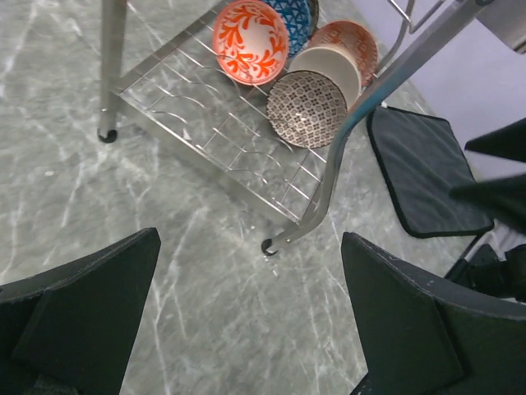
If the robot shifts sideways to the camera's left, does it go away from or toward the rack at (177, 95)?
toward
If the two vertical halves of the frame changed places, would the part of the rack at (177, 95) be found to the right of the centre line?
yes
